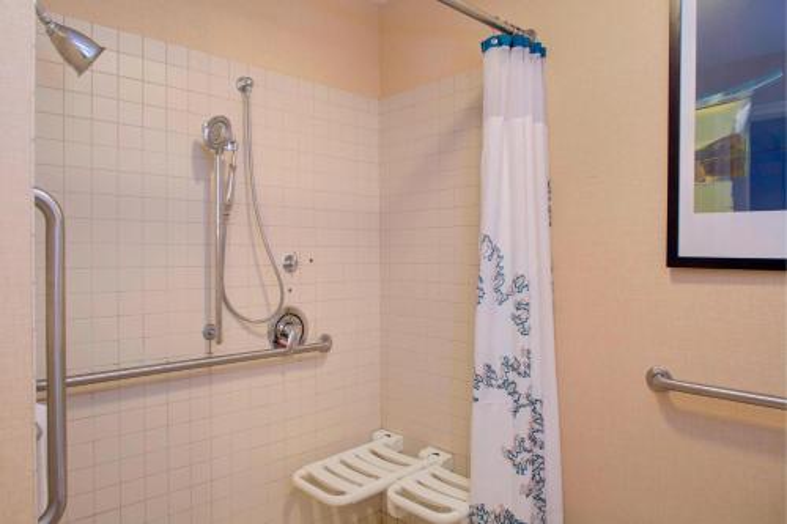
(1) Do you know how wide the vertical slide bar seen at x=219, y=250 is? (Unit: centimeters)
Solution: about 2.7 centimeters
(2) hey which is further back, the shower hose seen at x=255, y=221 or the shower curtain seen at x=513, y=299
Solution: the shower hose
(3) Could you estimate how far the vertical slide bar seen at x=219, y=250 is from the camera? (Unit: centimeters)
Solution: about 192.7 centimeters
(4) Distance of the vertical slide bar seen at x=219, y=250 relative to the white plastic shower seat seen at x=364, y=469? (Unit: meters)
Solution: about 0.977 meters
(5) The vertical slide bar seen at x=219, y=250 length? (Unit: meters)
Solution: about 0.675 meters
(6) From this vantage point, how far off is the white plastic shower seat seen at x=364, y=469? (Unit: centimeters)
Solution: about 214.9 centimeters
